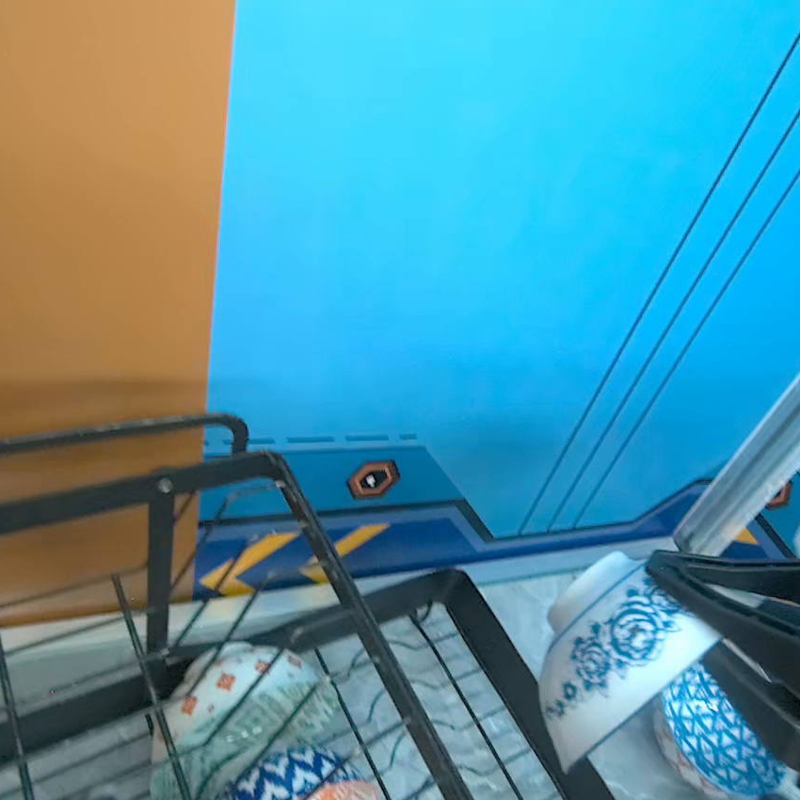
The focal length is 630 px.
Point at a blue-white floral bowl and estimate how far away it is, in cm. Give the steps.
Location: (629, 640)
Edges: (540, 702), (665, 595)
Span in the image = √((665 - 540)² + (702 - 595)²) = 165 px
Real span ≈ 7.1 cm
Distance from the camera = focal length · real span / span in the image = 630 · 7.1 / 165 = 27.1 cm
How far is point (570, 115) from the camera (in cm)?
36.2
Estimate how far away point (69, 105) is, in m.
0.273
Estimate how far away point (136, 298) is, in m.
0.343
